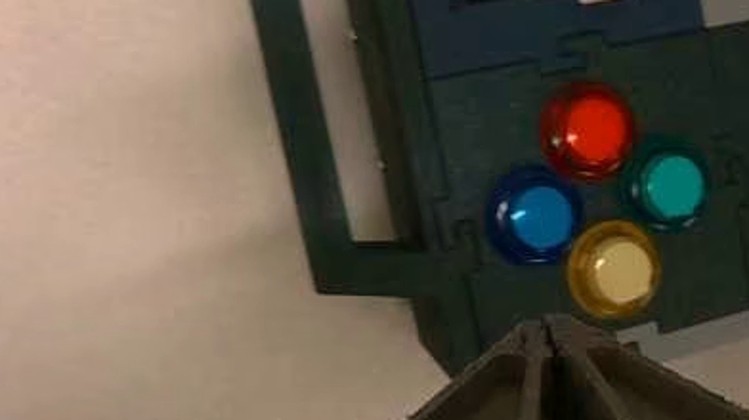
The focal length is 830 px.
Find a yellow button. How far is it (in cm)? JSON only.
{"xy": [614, 272], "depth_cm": 26.9}
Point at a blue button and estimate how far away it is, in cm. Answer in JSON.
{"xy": [534, 216], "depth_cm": 26.1}
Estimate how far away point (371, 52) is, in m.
0.275
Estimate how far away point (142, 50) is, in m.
0.317
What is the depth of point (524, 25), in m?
0.265
